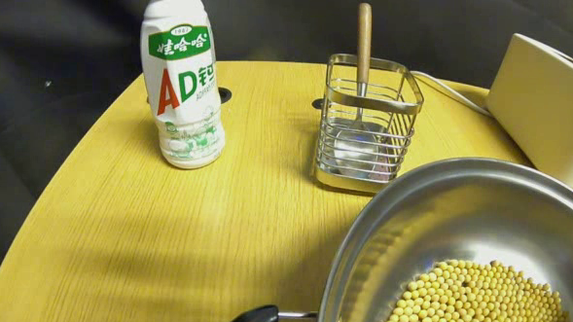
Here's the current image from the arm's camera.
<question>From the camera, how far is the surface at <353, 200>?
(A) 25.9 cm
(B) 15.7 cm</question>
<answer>A</answer>
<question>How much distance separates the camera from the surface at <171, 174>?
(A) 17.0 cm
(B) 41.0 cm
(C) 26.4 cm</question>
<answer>C</answer>
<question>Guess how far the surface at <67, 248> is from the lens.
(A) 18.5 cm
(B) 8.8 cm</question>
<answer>A</answer>
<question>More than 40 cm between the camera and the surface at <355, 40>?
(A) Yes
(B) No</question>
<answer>A</answer>
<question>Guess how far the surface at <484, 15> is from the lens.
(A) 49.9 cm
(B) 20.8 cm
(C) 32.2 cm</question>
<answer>A</answer>
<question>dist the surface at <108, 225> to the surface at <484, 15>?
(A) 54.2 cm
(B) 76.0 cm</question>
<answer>B</answer>
